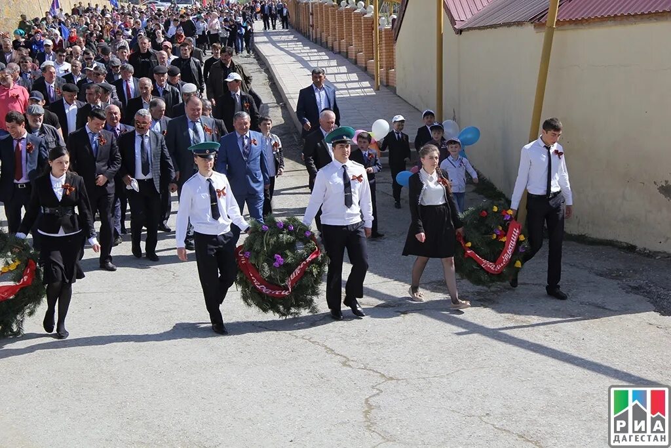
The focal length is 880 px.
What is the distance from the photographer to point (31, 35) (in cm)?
2633

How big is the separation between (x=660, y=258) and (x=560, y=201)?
197cm

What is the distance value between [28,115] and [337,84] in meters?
14.5

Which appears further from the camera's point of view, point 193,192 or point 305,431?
point 193,192

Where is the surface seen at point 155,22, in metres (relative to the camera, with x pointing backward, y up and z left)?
(-34.03, 7.82, 6.99)

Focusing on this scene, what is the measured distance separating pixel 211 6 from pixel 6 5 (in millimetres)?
13258

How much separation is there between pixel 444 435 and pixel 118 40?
21.7 metres

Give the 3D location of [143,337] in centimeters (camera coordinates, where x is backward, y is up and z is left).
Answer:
(-801, -104, 175)

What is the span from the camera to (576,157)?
11180mm

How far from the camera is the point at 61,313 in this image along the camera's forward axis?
7.98m

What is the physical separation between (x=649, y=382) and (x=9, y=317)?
5.48m

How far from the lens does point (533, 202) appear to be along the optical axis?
8938mm

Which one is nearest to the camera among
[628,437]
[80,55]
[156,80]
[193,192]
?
[628,437]

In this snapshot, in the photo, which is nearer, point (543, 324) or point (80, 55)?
point (543, 324)

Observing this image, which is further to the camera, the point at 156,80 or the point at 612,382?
the point at 156,80

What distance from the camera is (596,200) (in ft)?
36.2

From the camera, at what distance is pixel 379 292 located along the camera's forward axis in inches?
366

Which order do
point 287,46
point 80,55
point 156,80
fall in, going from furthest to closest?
point 287,46
point 80,55
point 156,80

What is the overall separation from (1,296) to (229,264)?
203 cm

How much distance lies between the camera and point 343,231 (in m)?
8.23

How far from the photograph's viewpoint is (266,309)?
26.9ft

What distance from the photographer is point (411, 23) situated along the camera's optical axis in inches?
796

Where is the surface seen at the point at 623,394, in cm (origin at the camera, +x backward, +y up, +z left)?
(-641, -125, -211)
